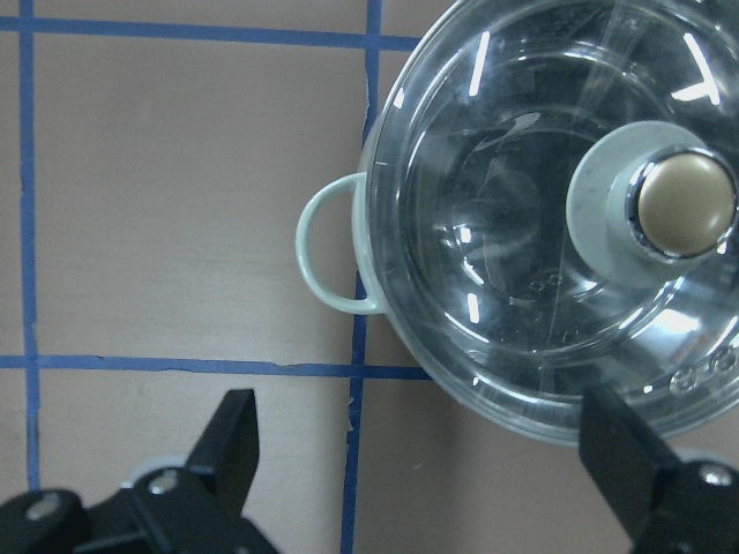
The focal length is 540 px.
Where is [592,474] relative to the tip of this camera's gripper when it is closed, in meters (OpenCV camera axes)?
(0.043, 0.012, -0.022)

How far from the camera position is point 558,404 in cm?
28.3

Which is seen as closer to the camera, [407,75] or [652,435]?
[652,435]

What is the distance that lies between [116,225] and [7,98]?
0.369 feet

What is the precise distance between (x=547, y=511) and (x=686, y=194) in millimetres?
313

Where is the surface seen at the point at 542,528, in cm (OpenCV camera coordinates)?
(12.9, 20.1, 42.8)

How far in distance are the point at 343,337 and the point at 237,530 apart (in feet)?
1.06

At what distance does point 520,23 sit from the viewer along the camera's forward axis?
27.8 cm

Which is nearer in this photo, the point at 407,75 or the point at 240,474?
the point at 240,474

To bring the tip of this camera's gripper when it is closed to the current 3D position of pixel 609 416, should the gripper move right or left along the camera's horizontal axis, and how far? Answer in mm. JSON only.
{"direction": "right", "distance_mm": 43}

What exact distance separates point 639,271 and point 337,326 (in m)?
0.23

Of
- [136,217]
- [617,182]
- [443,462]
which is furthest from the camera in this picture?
[443,462]

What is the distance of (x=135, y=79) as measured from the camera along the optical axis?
375mm

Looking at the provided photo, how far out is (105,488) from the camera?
41.0 centimetres

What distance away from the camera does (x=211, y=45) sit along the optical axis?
375mm

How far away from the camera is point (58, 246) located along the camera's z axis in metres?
0.39

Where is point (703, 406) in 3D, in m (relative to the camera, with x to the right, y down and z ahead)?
(0.166, 0.067, 0.276)

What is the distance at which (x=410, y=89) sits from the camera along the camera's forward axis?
0.864 ft

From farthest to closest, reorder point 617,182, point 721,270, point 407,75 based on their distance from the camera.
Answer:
point 721,270 > point 407,75 > point 617,182

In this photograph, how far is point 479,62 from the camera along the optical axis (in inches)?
11.13

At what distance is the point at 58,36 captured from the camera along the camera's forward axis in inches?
14.55

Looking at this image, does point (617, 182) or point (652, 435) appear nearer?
point (652, 435)

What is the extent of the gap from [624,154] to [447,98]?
9.8 cm

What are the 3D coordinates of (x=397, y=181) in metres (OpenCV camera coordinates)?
(0.009, -0.046, 0.263)

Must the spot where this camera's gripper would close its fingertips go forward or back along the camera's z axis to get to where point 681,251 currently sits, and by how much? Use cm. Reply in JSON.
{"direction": "forward", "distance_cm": 4.6}

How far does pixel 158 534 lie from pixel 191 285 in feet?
1.07

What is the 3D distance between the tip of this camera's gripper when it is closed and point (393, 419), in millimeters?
264
